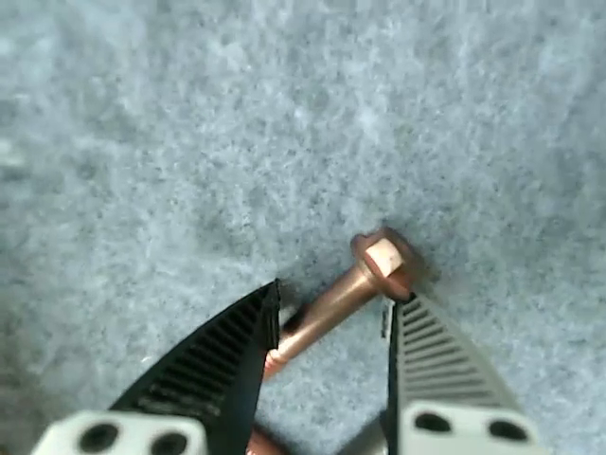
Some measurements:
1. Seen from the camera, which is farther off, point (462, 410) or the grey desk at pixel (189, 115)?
The grey desk at pixel (189, 115) is further away.
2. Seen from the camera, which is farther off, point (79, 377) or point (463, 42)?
Point (79, 377) is further away.
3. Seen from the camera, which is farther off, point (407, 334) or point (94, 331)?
Point (94, 331) is further away.
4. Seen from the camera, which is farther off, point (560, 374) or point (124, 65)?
Point (560, 374) is further away.
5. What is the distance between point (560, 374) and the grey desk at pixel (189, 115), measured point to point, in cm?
Straight line: 13.4 centimeters.
